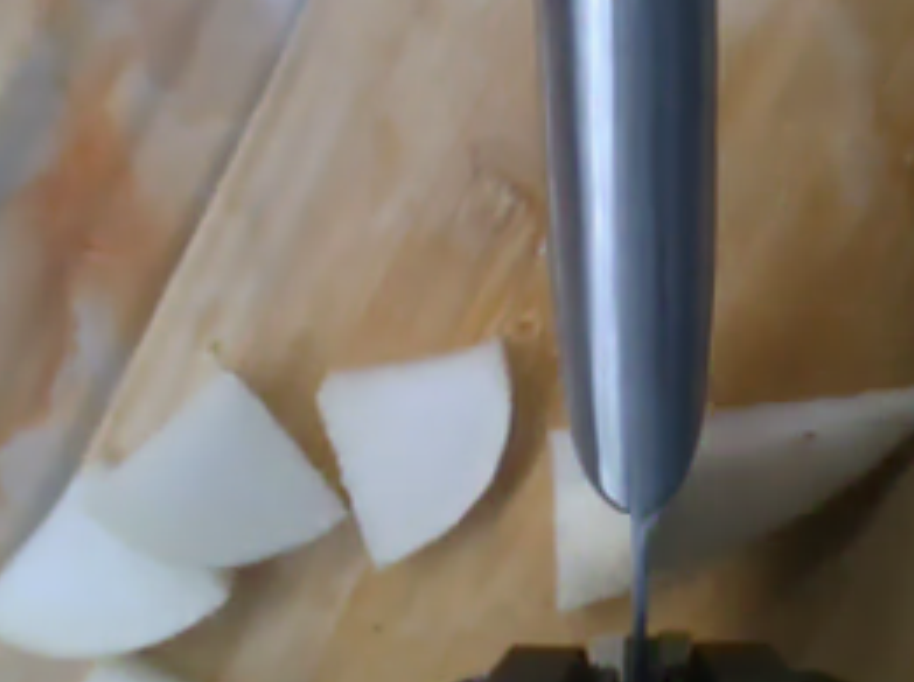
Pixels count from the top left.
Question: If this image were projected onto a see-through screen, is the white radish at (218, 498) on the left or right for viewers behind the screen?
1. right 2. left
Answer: 1

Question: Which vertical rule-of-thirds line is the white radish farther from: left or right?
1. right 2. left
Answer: 1

